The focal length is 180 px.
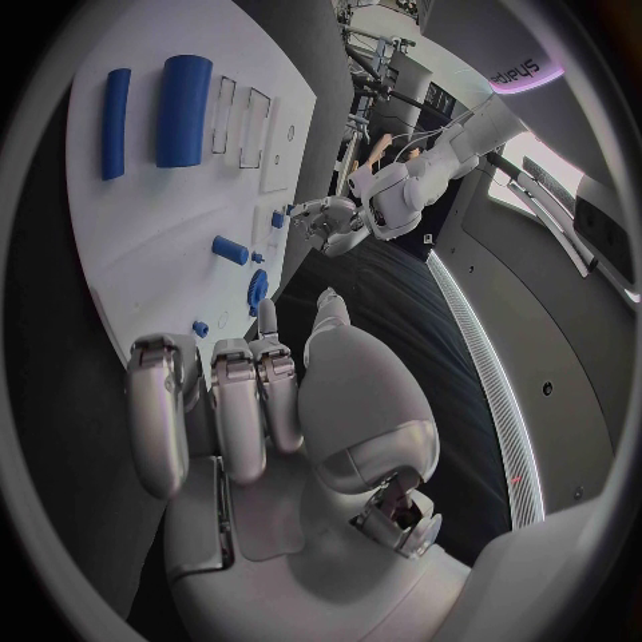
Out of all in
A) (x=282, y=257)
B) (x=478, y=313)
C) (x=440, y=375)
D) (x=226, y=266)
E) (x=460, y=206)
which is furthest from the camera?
(x=460, y=206)

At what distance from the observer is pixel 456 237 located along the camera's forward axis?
2164mm

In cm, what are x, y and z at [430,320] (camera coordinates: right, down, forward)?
(107.3, 0.0, 150.0)

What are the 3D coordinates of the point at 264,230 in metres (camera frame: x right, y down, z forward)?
(-0.080, -0.111, 0.260)

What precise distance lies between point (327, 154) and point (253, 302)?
0.430 meters

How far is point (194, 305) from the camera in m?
0.152

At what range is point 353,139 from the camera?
1282 millimetres

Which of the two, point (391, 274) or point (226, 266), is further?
point (391, 274)

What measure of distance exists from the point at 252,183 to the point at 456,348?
187.6 centimetres

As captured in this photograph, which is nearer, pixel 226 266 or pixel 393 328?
pixel 226 266

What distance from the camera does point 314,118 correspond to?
283 mm

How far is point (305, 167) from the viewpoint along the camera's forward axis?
13.75 inches

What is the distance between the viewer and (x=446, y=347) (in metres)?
1.317

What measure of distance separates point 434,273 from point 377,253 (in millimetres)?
1249

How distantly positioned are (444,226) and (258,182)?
360.2 centimetres

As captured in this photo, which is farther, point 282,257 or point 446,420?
point 446,420

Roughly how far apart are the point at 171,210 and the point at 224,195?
0.064 metres

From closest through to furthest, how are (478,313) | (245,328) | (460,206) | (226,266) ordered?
1. (226,266)
2. (245,328)
3. (478,313)
4. (460,206)

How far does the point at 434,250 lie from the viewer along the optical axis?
2.756 m

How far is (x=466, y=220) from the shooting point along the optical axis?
199.0cm

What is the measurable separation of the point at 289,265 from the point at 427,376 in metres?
1.031

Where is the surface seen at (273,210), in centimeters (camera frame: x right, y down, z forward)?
(-6.8, -14.3, 26.9)

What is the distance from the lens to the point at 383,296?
1.424 metres
